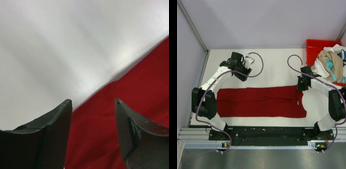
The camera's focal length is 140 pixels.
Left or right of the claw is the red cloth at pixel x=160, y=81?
right

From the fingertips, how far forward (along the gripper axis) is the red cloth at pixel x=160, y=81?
Close to 0.082 m.

